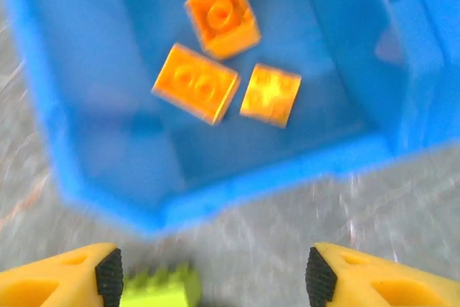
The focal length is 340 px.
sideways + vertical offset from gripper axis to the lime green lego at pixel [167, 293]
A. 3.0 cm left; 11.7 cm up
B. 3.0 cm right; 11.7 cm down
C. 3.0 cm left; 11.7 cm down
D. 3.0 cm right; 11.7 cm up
C
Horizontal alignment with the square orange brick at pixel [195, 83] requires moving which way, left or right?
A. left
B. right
A
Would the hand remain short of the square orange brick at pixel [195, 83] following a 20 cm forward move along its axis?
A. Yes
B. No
B
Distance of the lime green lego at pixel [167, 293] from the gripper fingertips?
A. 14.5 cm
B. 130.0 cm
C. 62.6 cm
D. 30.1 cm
A
